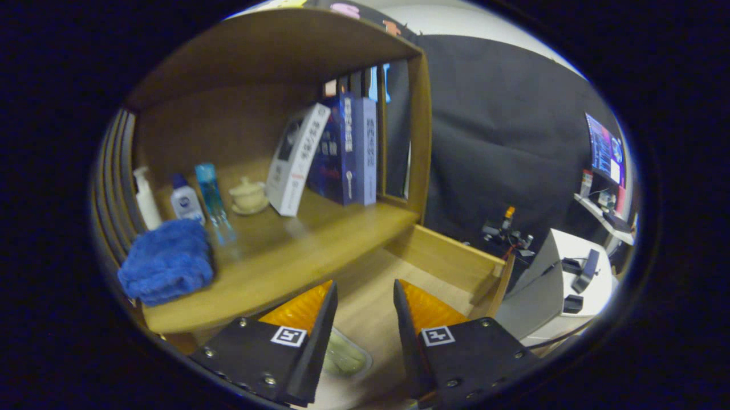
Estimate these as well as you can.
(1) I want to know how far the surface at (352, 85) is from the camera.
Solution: The distance between the lens and the surface at (352, 85) is 12.9 in.
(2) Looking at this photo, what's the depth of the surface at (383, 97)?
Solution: Judging by eye, the surface at (383, 97) is 12.0 in from the camera.
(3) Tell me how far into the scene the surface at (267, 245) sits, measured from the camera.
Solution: Measured from the camera, the surface at (267, 245) is 9.7 in away.
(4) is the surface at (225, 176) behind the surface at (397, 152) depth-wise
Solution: No
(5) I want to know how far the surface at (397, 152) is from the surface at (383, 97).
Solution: The segment joining the surface at (397, 152) and the surface at (383, 97) has a length of 23.6 in.
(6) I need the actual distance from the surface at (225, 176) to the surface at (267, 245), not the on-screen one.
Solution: Taking depth into account, the surface at (225, 176) and the surface at (267, 245) are 10.5 in apart.
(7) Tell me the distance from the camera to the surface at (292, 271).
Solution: The range from the camera to the surface at (292, 271) is 7.9 in.
